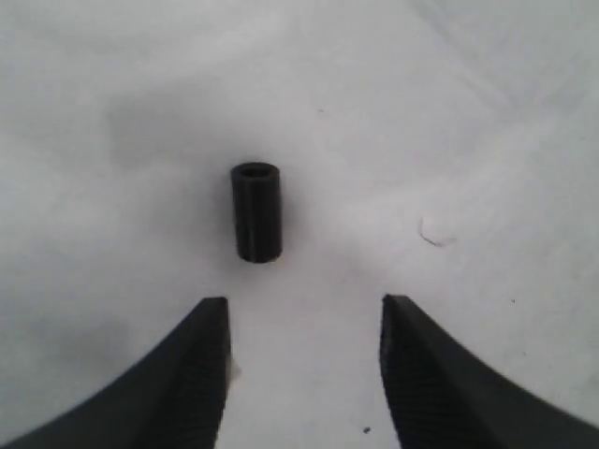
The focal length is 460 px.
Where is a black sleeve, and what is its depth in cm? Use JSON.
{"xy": [257, 211], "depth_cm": 17.1}
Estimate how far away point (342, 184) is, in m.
0.199
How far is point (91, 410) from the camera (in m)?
0.070
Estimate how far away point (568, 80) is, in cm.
20.8
